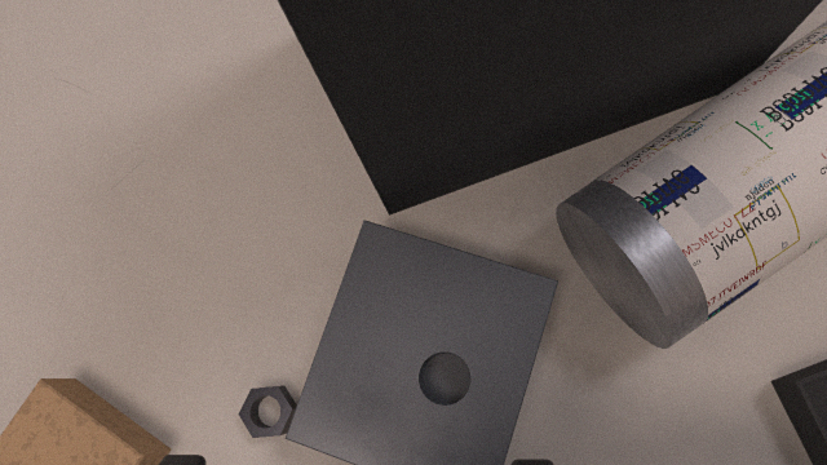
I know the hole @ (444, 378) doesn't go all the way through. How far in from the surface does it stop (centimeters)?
1.8 cm
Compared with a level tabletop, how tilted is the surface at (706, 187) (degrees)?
10 deg
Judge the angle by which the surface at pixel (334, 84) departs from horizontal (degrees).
90 deg
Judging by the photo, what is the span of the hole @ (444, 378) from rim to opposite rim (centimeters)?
1.9 cm
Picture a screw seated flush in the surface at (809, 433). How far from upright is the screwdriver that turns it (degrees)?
90 deg
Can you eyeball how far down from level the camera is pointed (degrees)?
76 deg
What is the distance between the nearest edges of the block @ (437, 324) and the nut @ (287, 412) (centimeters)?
0.7 cm
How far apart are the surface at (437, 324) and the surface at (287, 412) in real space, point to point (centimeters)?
7.3 cm
